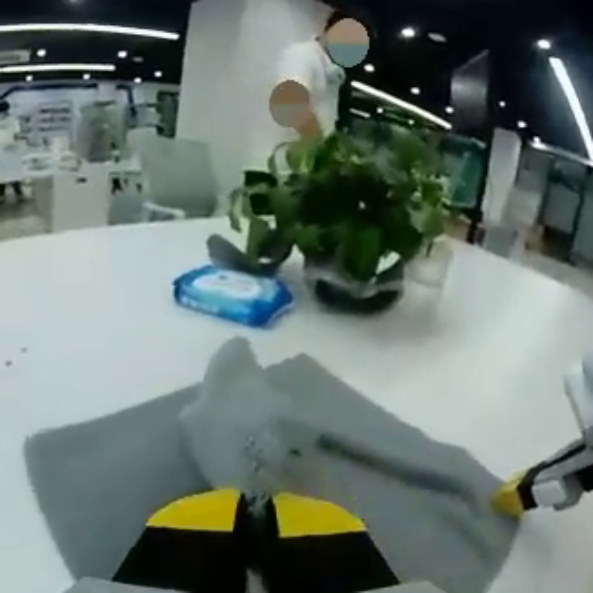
[request] Tell me the actual length of the blue tissue pack at (239, 297).
[reply] about 7.3 inches
[request] I'd like the distance from the camera to the blue tissue pack at (239, 297).
[reply] about 22.3 inches
